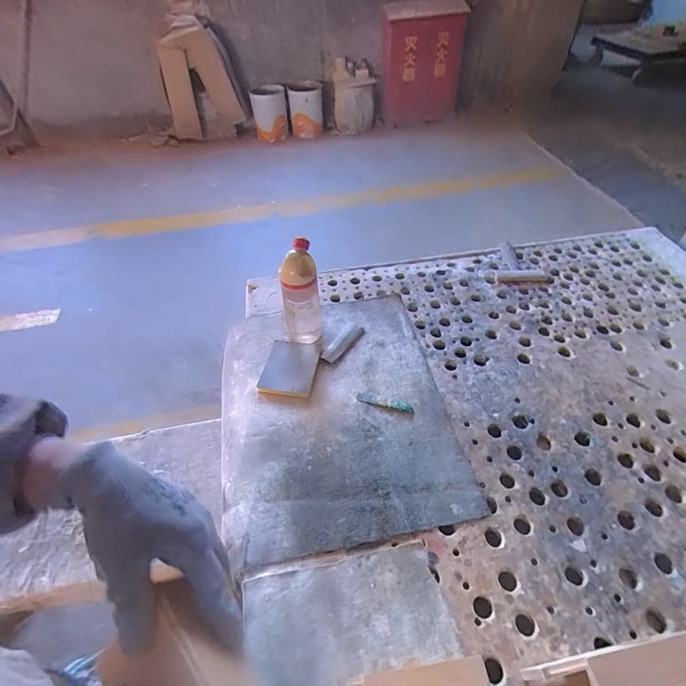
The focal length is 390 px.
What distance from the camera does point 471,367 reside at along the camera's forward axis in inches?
29.41

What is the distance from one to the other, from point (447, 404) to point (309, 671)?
0.428m

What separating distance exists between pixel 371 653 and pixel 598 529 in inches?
13.85

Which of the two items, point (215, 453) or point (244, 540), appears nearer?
point (244, 540)

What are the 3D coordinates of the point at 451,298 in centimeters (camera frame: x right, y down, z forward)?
(25.1, -10.2, 89.8)

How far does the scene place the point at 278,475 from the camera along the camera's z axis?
0.614 metres

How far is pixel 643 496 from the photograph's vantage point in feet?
1.863

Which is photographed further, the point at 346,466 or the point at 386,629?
the point at 346,466

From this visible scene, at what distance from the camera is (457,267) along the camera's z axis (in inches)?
38.76

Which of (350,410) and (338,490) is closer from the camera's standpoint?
(338,490)

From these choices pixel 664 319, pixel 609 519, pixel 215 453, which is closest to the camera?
pixel 609 519

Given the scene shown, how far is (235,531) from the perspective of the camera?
576 mm

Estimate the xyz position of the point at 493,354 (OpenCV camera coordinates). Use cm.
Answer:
(29.7, 2.3, 76.2)

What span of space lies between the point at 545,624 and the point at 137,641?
0.463 meters

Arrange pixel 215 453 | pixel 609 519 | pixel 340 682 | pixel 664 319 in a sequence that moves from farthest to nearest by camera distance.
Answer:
1. pixel 215 453
2. pixel 664 319
3. pixel 609 519
4. pixel 340 682

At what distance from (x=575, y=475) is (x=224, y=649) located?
0.543m

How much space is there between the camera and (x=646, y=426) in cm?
64.5

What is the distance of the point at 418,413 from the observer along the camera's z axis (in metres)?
0.681

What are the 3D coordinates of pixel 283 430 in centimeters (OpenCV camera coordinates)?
(-10.4, 15.3, 67.4)

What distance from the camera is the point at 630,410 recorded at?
665mm

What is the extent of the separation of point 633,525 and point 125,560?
63.3 cm

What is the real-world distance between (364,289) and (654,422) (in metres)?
0.619

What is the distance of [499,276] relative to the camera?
933mm
